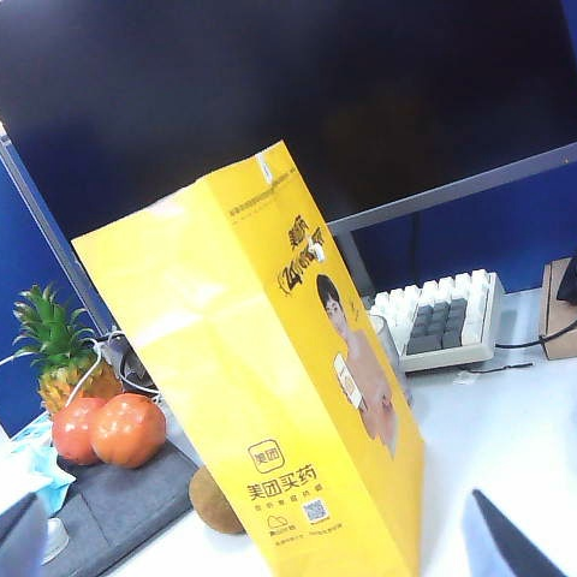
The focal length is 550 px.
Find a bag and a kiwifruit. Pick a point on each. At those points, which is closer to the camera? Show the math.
Bag: at (277, 410), depth ≈ 31.8 cm
Kiwifruit: at (213, 503), depth ≈ 45.0 cm
Comparison: 31.8 < 45.0
Closer to the camera: bag
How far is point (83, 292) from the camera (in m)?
1.00
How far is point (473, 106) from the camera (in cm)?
48.1
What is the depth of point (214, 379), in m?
0.32
